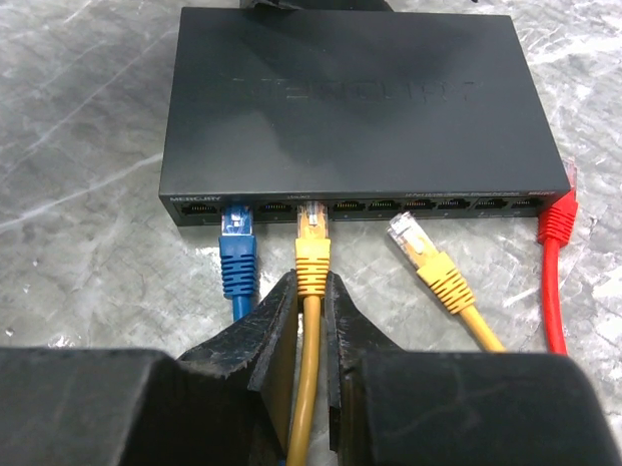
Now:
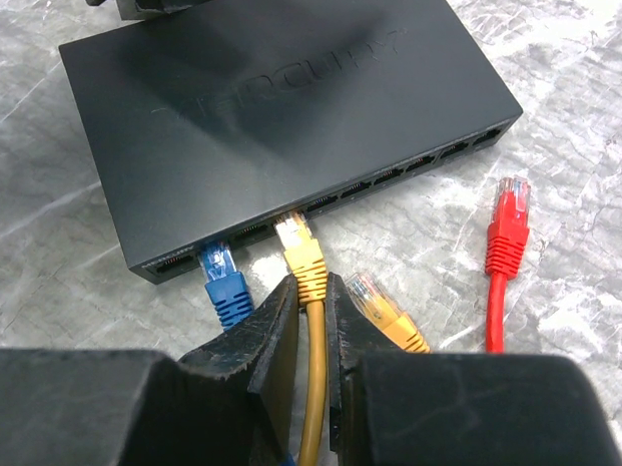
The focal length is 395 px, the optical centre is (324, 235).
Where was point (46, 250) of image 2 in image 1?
[139, 200]
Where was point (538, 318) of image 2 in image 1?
[592, 285]
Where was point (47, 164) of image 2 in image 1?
[141, 127]
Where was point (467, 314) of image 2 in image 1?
[527, 277]
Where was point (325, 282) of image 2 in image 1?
moved
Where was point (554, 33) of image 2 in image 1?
[590, 47]
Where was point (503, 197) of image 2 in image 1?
hidden
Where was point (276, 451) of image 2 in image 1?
on the gripper
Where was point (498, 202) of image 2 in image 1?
hidden
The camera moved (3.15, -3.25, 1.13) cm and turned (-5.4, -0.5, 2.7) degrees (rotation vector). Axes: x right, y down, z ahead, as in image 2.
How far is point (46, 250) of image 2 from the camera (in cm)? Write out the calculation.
Match in image 1: (139, 200)
Lens distortion: small
Without the rotation = (139, 200) rotated by (5.4, 0.5, -2.7) degrees = (139, 171)
Parallax in x = 139 − 46 = 93 px
Pixels from centre = 139 − 324 = -185 px
Depth = (focal length × move right − pixels from centre × move ahead) / parallax = (395 × 3.15 − (-185) × 1.13) / 93 = (1244.25 − (-209.05)) / 93 = 1453.3 / 93 = 15.6 cm
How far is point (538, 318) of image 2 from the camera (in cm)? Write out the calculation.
Match in image 1: (592, 285)
Lens distortion: small
Without the rotation = (592, 285) rotated by (5.4, 0.5, -2.7) degrees = (597, 235)
Parallax in y = 235 − 318 = -83 px
Pixels from centre = 235 − 235 = 0 px
Depth = (focal length × move down − pixels from centre × move ahead) / parallax = (395 × (-3.25) − 0 × 1.13) / (-83) = (-1283.75 − 0) / (-83) = -1283.75 / (-83) = 15.5 cm
